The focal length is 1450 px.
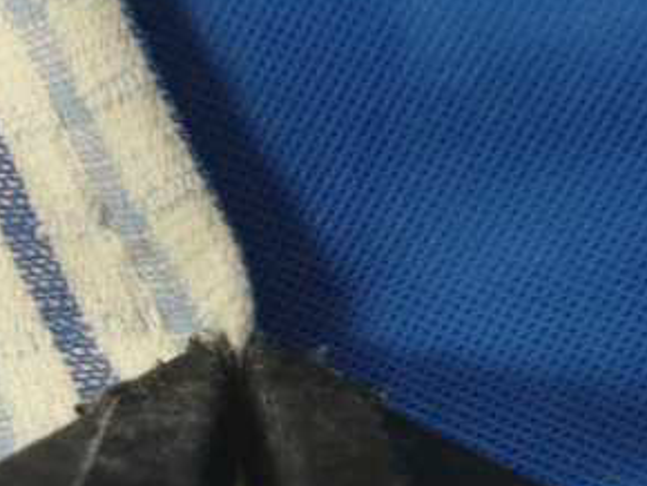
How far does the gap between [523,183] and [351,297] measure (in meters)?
0.024

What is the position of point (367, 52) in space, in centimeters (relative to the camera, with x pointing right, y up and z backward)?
(0.5, 2.2, -17.0)

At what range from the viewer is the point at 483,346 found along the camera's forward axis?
0.172 meters

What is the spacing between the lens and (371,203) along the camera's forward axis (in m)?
0.171

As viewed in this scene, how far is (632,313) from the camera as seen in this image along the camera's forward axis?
17.2cm

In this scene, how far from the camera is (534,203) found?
171 mm

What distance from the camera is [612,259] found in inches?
6.75

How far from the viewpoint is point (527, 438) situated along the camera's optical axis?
17.6cm

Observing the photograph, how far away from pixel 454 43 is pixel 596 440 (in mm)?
50

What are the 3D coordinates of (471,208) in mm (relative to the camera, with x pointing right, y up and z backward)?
(17, 4, -171)

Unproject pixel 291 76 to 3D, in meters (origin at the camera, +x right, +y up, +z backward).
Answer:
(-0.004, 0.019, -0.170)

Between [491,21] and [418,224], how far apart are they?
25 millimetres

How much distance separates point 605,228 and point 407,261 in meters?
0.023

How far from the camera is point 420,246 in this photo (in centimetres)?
17.1

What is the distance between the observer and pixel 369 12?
0.556 feet

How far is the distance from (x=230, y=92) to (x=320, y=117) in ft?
0.035

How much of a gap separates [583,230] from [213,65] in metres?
0.047

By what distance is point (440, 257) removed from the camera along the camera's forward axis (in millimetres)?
171
